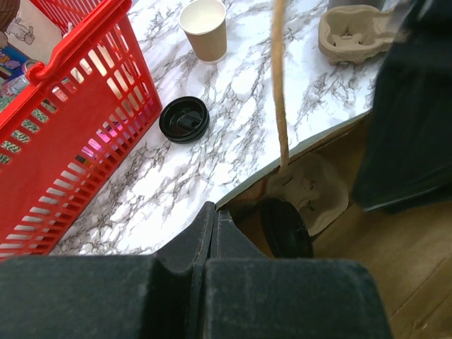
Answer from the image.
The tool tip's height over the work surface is 29.3 cm.
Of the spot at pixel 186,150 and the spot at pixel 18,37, the spot at pixel 186,150 is lower.
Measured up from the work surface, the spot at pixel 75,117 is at 16.0 cm.
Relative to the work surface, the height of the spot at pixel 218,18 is 8.4 cm.
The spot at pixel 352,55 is 4.9 cm above the work surface.
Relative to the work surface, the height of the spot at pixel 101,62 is 19.0 cm.
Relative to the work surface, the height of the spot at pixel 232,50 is 0.0 cm.
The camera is 43.6 cm above the work surface.
